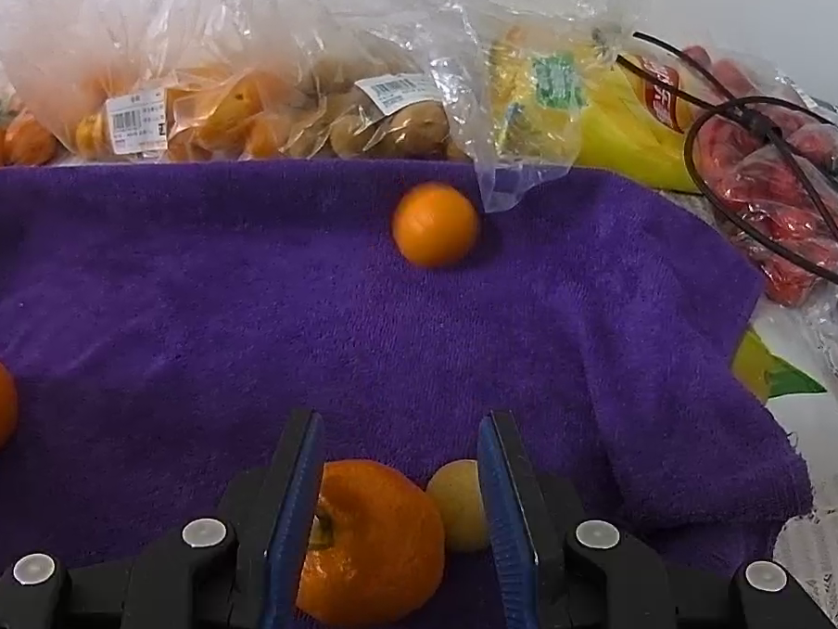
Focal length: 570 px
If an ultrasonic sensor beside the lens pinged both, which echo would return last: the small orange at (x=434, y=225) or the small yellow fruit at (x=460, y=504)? The small orange.
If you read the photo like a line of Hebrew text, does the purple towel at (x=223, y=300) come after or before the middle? After.
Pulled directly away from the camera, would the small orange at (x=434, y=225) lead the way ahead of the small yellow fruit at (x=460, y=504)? Yes.
